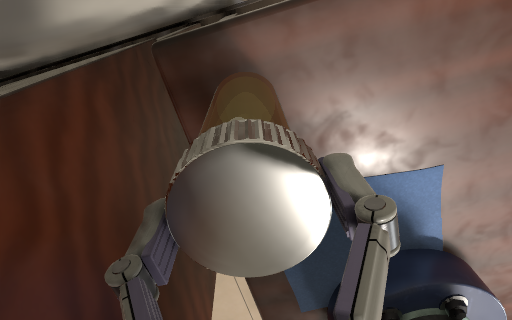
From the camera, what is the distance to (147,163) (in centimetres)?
30.8

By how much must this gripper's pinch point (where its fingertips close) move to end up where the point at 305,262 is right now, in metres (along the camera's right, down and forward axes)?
(0.054, 0.087, 0.197)

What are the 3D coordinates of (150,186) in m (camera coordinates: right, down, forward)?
(-0.101, 0.025, 0.301)

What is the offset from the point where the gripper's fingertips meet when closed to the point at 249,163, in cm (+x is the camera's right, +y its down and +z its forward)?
(0.0, -1.7, -1.8)

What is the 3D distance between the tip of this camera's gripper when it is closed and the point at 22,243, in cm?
11.4

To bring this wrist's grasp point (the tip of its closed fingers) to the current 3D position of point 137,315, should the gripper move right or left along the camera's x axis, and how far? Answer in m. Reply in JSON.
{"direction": "left", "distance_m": 0.029}

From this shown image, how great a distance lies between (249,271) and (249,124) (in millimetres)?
62

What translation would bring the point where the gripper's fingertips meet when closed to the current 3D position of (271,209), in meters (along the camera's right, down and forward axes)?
(0.008, 0.000, -0.010)

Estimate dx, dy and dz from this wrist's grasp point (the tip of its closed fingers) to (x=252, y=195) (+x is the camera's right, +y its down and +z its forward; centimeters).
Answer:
(0.1, -0.5, -1.3)

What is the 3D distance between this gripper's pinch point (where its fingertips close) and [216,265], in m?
0.029

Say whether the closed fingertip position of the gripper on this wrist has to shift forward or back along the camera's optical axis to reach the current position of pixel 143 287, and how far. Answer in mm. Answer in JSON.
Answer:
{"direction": "back", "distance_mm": 33}

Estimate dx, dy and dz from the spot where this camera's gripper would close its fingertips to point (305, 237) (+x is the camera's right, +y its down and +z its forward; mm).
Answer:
(22, 12, -3)

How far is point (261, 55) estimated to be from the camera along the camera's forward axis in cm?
23.4

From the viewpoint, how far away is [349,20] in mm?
225

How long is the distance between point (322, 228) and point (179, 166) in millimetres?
60

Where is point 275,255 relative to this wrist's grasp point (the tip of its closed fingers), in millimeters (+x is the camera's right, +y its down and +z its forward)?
(11, 21, 1)

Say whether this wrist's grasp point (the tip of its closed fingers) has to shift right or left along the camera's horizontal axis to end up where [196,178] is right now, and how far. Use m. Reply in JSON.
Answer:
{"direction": "left", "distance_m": 0.019}

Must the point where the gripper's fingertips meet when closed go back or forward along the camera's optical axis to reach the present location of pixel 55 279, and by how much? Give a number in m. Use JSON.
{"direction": "forward", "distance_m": 0.036}

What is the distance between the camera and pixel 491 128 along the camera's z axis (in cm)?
26.6

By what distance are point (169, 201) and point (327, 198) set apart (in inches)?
2.30
